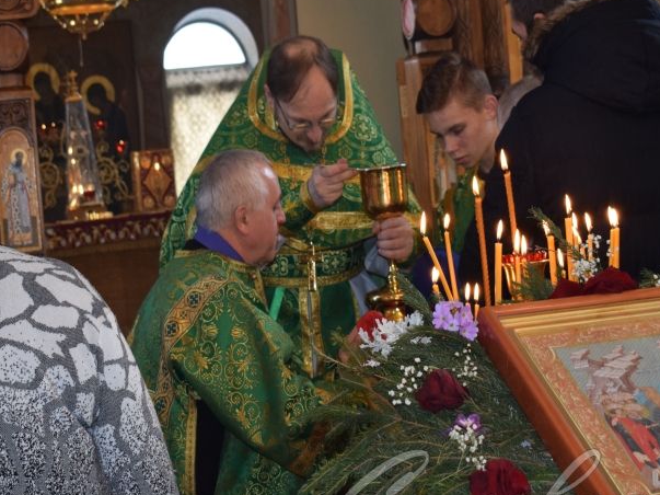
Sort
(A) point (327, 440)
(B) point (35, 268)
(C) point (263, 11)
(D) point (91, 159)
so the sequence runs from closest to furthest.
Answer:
1. (B) point (35, 268)
2. (A) point (327, 440)
3. (C) point (263, 11)
4. (D) point (91, 159)

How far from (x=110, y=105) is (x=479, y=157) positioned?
1432 centimetres

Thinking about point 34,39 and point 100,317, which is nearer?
point 100,317

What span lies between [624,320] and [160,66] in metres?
17.0

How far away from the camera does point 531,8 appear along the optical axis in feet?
9.67

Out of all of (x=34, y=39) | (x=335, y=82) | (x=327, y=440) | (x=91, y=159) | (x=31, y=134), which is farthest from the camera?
(x=34, y=39)

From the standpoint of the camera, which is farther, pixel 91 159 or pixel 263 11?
pixel 91 159

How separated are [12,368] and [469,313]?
682 mm

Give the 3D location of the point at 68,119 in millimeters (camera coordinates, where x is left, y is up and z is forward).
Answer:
(2285, 1114, 12267)

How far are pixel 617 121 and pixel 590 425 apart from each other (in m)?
1.06

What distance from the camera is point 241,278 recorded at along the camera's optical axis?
312 cm

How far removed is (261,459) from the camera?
3.17m

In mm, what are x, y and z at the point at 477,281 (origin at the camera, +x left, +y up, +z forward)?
(-300, -70, 2885)

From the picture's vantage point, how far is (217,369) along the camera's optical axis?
299 cm

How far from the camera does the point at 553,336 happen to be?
2.06 meters

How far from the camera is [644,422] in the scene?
1.94 m

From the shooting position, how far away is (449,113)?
12.4ft

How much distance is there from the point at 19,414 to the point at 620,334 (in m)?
0.87

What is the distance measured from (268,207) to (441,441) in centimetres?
120

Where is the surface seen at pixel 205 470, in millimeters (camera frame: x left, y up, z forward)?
(281, -502, 3193)

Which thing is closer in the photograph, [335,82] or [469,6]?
[335,82]

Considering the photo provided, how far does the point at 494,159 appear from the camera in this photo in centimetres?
368

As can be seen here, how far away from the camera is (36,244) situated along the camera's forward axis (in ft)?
19.8
